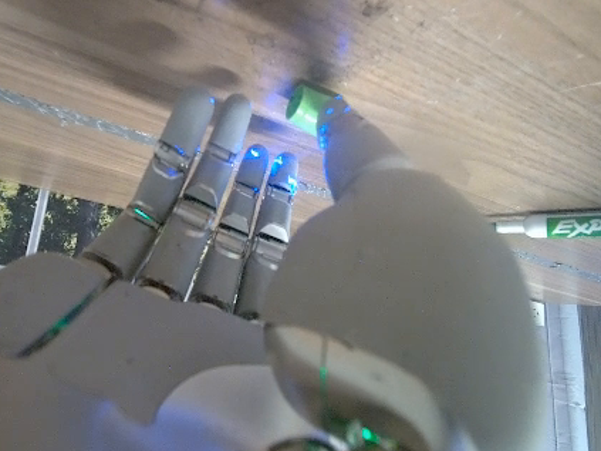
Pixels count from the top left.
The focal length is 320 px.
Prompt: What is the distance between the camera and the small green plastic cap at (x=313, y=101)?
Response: 0.144 metres

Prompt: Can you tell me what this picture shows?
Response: A grey robotic hand reaches across a wood-look surface, with its thumb by a small green cap-like object.

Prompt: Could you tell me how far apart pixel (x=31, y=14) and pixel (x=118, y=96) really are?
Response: 0.052 metres

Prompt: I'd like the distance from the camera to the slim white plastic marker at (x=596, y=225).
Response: 0.258 metres

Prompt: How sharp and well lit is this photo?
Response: Slightly hazy and soft, with blue light glints

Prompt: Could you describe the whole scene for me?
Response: A grey robot hand with jointed fingers fills much of the view, with blue and green light glinting off it. Its thumb is next to a small green object on a wood-look surface, and a white marker with a green Expo label lies at the right. Some greenery is visible at the left edge.

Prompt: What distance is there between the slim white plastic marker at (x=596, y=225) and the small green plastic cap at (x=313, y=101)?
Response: 0.231 metres

